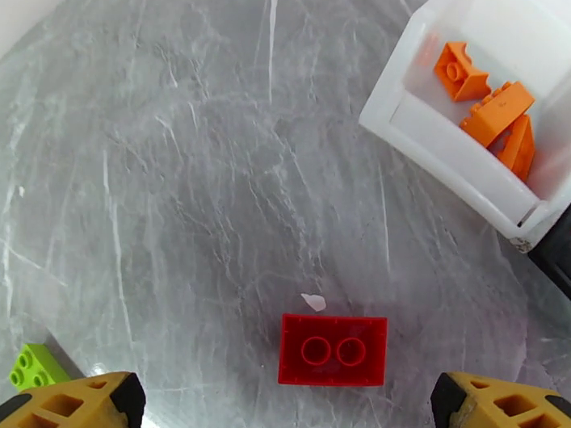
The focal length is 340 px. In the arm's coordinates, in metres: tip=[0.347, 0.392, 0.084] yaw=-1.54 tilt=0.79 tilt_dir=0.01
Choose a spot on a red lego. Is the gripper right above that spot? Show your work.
Red lego: at (325, 350)
Going straight down, the gripper lands at: (289, 376)
Error right in the image ≈ 0.016 m
Error up in the image ≈ 0.012 m
Image right, in the arm's axes = (cos(yaw), sin(yaw)) = (cos(-1.54), sin(-1.54)) = (0.031, -1.000)
Image up, in the arm's axes = (-sin(yaw), cos(yaw)) = (1.000, 0.031)
Move = error right × image right + error up × image up = 0.016 × (0.031, -1.000) + 0.012 × (1.000, 0.031) = (0.012, -0.016) m
Target = tip + move = (0.347, 0.392) + (0.012, -0.016) = (0.359, 0.376) m
Length of the move = √(0.012² + (-0.016)²) = 0.02000 m
Lined up (within 0.02 m)? 0.02000 ≥ 0.02, so no
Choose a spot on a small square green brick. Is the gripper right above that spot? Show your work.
Small square green brick: at (35, 369)
Going straight down, the gripper lands at: (289, 376)
Error right in the image ≈ -0.144 m
Error up in the image ≈ -0.014 m, after correcting for the viewing angle (in raw pixels, the point is above the landing spot)
Image right, in the arm's axes = (cos(yaw), sin(yaw)) = (cos(-1.54), sin(-1.54)) = (0.031, -1.000)
Image up, in the arm's axes = (-sin(yaw), cos(yaw)) = (1.000, 0.031)
Move = error right × image right + error up × image up = -0.144 × (0.031, -1.000) + (-0.014) × (1.000, 0.031) = (-0.018, 0.144) m
Target = tip + move = (0.347, 0.392) + (-0.018, 0.144) = (0.329, 0.536) m
Length of the move = √((-0.018)² + 0.144²) = 0.145 m
Lined up (within 0.02 m)? 0.145 ≥ 0.02, so no
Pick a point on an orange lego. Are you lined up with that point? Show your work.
Orange lego: at (463, 81)
Going straight down, the gripper lands at: (289, 376)
Error right in the image ≈ 0.122 m
Error up in the image ≈ 0.171 m
Image right, in the arm's axes = (cos(yaw), sin(yaw)) = (cos(-1.54), sin(-1.54)) = (0.031, -1.000)
Image up, in the arm's axes = (-sin(yaw), cos(yaw)) = (1.000, 0.031)
Move = error right × image right + error up × image up = 0.122 × (0.031, -1.000) + 0.171 × (1.000, 0.031) = (0.175, -0.117) m
Target = tip + move = (0.347, 0.392) + (0.175, -0.117) = (0.522, 0.275) m
Length of the move = √(0.175² + (-0.117)²) = 0.211 m
Lined up (within 0.02 m)? 0.211 ≥ 0.02, so no
